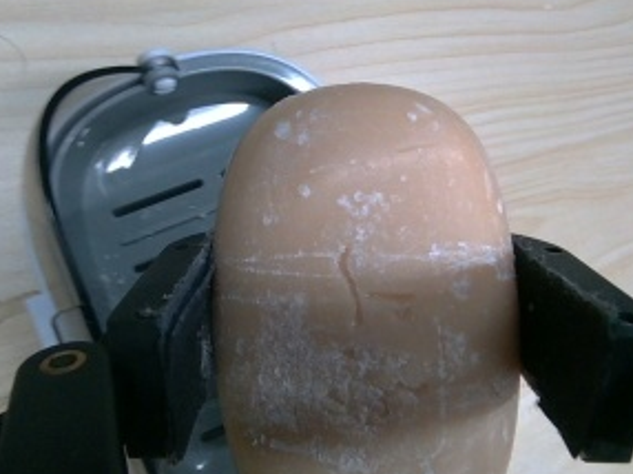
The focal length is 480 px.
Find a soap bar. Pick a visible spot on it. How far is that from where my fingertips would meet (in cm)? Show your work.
Where the fingertips would meet: at (359, 269), depth ≈ 11.4 cm
Soap bar: at (366, 297), depth ≈ 7.8 cm
Forward = object depth - fingertip depth = 7.8 - 11.4 = -3.6 cm
Right of the fingertips ≈ -0.2 cm
Down from the fingertips ≈ 0.2 cm
Distance = √(forward² + right² + down²) = √((-3.6)² + (-0.2)² + 0.2²) = 3.6 cm
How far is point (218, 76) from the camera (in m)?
0.162
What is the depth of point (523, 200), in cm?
22.9
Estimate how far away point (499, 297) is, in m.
0.083
